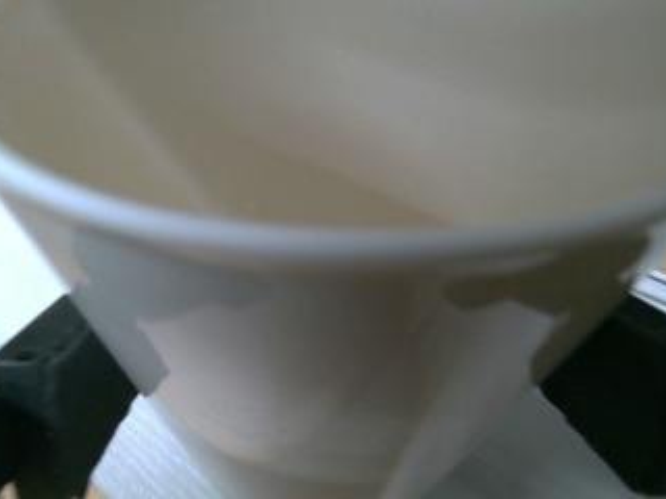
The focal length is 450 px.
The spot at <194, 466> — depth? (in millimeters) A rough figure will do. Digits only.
110
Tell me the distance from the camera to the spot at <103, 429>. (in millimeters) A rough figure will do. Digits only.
67
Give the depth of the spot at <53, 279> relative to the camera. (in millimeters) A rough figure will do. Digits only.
146
